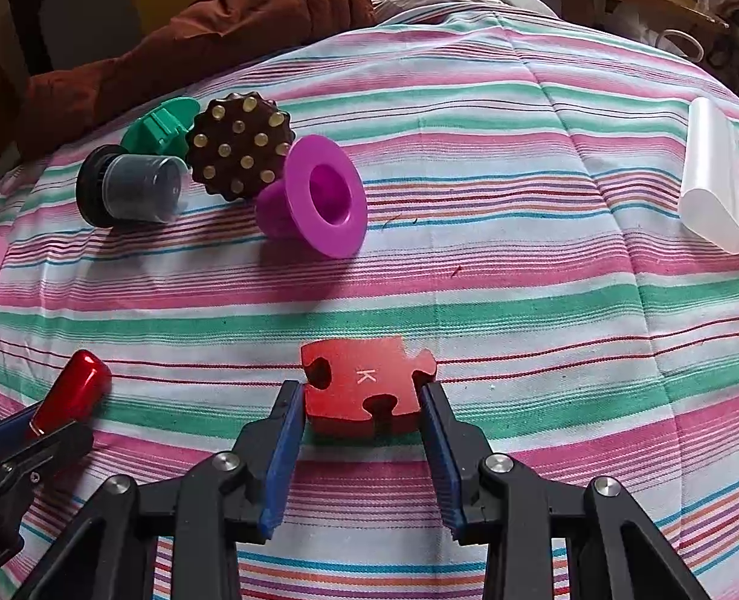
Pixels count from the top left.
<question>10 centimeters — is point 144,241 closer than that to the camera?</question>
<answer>no</answer>
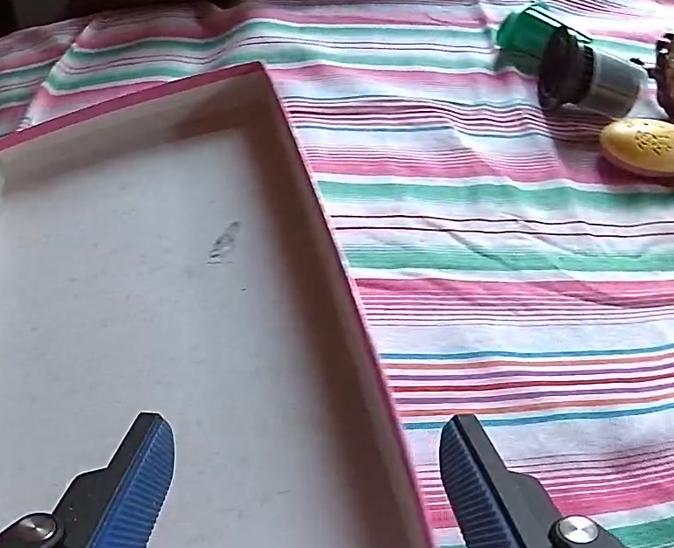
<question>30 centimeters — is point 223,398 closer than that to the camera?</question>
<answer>yes</answer>
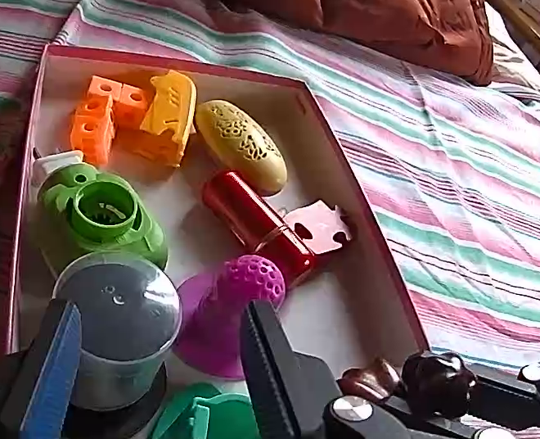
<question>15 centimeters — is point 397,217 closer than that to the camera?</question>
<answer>no</answer>
